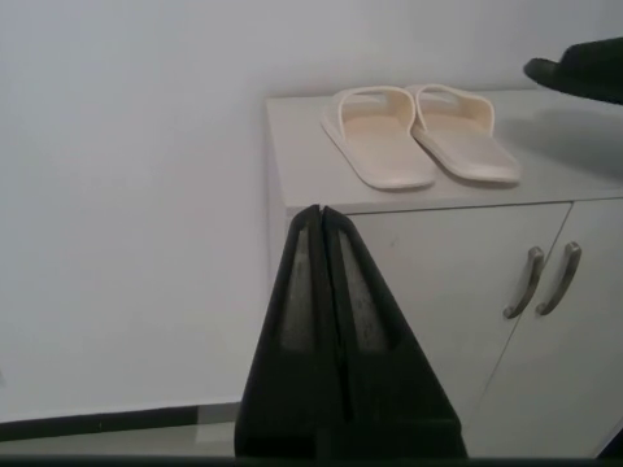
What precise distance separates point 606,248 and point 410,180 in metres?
0.20

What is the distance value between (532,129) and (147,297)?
54.4 centimetres

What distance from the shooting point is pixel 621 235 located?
1.208 feet

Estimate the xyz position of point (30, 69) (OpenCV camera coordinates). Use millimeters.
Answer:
(-301, -176, 429)

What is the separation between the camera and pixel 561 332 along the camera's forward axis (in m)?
0.43

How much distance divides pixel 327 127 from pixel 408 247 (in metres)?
0.13

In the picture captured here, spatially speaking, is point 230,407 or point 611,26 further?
point 230,407

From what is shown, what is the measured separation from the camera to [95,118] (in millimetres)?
468

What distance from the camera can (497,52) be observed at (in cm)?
52.3

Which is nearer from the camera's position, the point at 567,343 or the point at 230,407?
the point at 567,343

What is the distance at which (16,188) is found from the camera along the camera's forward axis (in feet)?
1.61

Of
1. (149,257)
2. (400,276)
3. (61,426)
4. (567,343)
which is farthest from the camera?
(61,426)

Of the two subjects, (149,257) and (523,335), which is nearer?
(523,335)

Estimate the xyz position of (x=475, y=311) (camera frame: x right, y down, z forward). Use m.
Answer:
(0.149, 0.072, 0.393)

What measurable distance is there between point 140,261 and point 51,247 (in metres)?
0.12

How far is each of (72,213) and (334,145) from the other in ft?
1.20

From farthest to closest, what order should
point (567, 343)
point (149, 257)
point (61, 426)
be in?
point (61, 426)
point (149, 257)
point (567, 343)

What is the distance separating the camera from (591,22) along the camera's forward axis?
0.53 m

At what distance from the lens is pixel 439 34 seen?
49.8 centimetres

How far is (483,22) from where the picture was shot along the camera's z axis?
501 mm

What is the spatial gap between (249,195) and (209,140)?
89mm

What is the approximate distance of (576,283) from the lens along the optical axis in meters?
0.39

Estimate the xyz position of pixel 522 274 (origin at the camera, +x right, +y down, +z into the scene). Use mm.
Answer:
(182, 36, 373)
